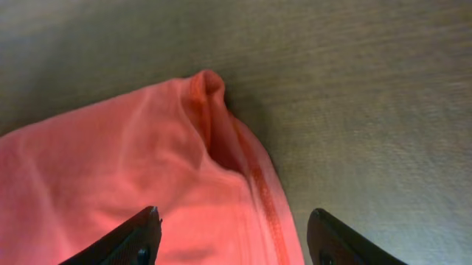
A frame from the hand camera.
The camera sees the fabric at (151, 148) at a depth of seventeen centimetres.
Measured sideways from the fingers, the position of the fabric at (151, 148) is six centimetres left.
